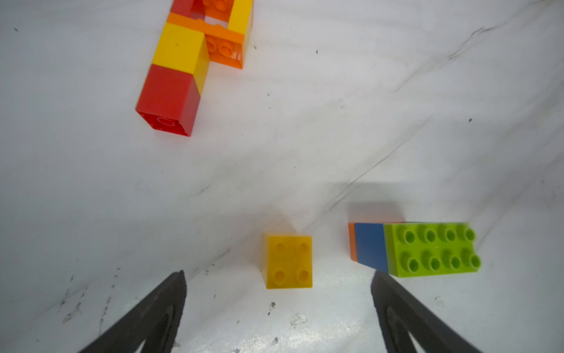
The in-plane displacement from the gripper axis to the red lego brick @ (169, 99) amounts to 0.083 meters left and 0.066 meters up.
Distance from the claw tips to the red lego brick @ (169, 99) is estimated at 0.142 meters.
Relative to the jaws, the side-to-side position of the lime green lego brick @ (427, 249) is 0.100 meters right.
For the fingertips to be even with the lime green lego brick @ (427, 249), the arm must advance 0.035 meters.
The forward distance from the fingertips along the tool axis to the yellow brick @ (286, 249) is 0.035 meters.
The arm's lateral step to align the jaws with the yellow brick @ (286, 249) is 0.005 meters right.
